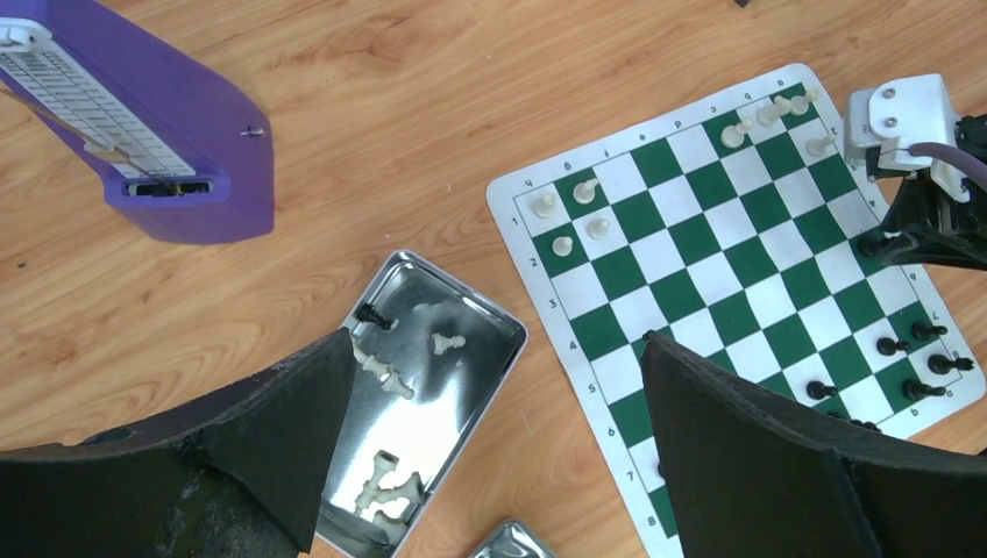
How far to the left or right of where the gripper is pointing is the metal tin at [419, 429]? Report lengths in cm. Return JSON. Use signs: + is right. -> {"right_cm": -6.2}
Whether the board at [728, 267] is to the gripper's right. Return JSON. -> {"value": true}
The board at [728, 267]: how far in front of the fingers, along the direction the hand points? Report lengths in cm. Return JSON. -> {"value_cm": 19.9}
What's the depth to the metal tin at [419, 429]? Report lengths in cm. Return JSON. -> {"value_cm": 38.3}
